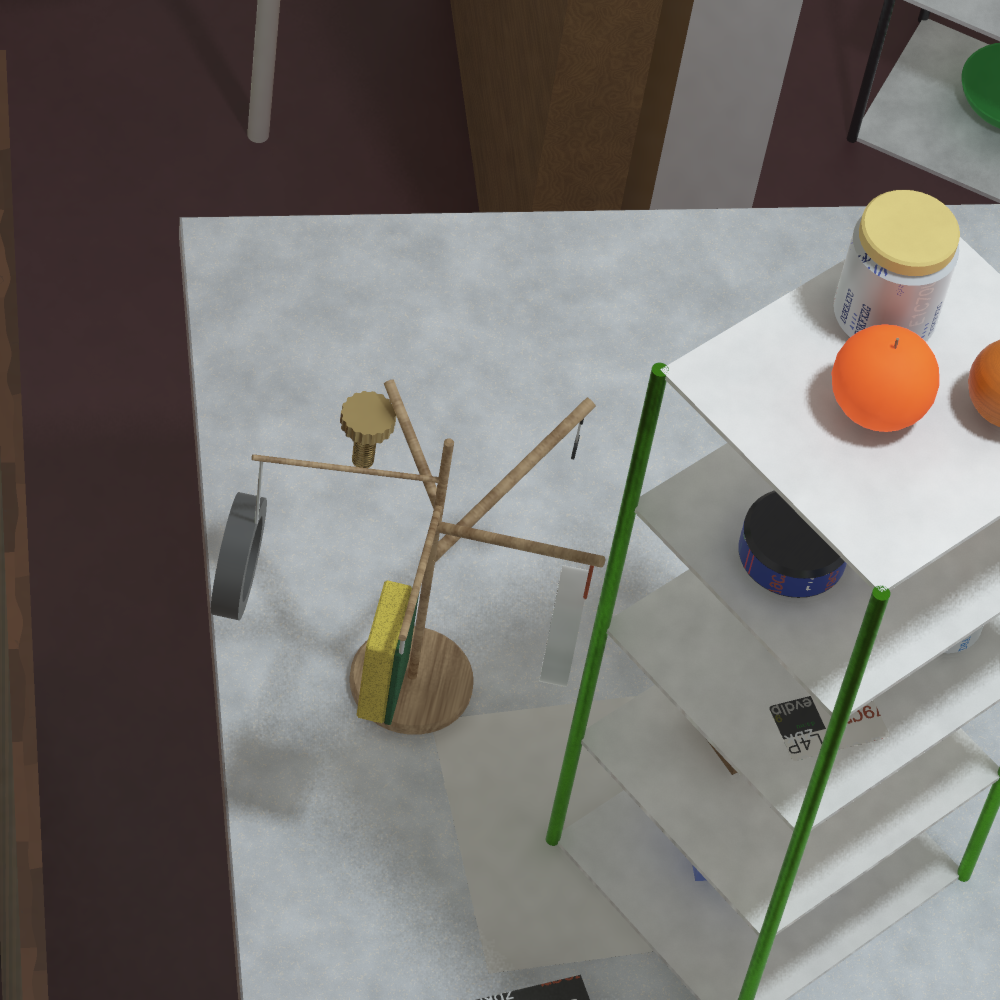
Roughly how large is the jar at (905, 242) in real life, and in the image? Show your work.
Real span: about 10.0 cm
Endpoints: (883, 323), (920, 192)
Span in pixels = sqrt((920 - 883)^2 + (323 - 192)^2) = 136 px
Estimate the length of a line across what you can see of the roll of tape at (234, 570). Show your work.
Real span: about 10.7 cm
Endpoints: (225, 617), (251, 495)
Span in pixels = sqrt((251 - 225)^2 + (617 - 495)^2) = 125 px
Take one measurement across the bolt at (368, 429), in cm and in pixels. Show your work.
Real span: about 4.5 cm
Endpoints: (341, 429), (393, 429)
Span in pixels = 393 - 341 = 52 px
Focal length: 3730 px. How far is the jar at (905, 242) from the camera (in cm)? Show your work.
Distance = focal length * real span / span in pixels = 3730 * 10.0 / 136 = 274.3 cm
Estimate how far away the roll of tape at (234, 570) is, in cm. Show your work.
Distance = focal length * real span / span in pixels = 3730 * 10.7 / 125 = 319.3 cm
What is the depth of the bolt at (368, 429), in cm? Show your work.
Distance = focal length * real span / span in pixels = 3730 * 4.5 / 52 = 322.8 cm
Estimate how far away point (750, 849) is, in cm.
313.6
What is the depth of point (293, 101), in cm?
487.1
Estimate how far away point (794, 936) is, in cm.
328.8
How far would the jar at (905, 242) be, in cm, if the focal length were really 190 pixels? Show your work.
Distance = focal length * real span / span in pixels = 190 * 10.0 / 136 = 14.0 cm
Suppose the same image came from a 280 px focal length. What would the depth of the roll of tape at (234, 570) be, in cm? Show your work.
Distance = focal length * real span / span in pixels = 280 * 10.7 / 125 = 24.0 cm
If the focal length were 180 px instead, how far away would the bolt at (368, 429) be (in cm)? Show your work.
Distance = focal length * real span / span in pixels = 180 * 4.5 / 52 = 15.6 cm
